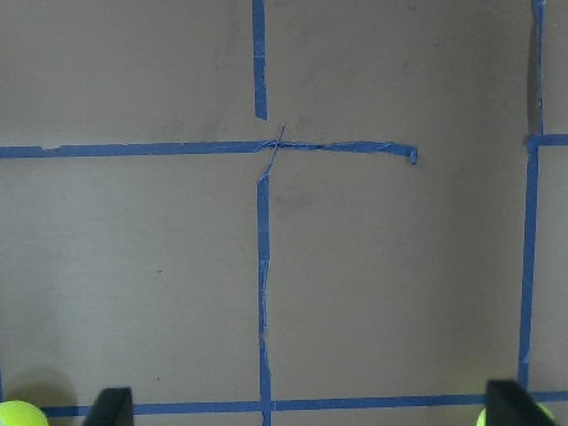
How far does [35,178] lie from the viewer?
1.604ft

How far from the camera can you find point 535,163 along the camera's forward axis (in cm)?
51.2

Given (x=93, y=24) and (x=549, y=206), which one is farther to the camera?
(x=549, y=206)

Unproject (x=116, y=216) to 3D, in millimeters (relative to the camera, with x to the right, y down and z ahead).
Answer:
(-146, 3, 499)

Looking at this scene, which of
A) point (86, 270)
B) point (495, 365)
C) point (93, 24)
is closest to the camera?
point (93, 24)

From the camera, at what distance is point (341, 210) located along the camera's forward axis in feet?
1.672

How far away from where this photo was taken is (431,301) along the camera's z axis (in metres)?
0.528

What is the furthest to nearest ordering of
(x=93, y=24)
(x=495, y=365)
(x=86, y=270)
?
(x=495, y=365)
(x=86, y=270)
(x=93, y=24)

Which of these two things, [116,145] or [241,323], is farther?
[241,323]

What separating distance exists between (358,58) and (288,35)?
0.062m

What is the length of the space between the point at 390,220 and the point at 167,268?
20.2 cm

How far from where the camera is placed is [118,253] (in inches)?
19.85

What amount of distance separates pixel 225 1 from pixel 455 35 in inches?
7.74

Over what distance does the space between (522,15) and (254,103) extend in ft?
0.785

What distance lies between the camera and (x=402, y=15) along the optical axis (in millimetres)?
485

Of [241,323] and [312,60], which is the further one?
[241,323]

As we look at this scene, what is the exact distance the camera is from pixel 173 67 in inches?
18.94

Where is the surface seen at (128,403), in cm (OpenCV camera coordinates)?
(-3.9, 4.7, 14.4)

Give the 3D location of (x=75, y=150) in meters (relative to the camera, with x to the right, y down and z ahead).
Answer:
(-0.179, -0.053, 0.487)

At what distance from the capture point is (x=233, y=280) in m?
0.514

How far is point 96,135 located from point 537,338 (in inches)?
17.09

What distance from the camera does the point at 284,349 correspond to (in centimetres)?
52.7

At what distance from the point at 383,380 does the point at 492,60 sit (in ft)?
0.985
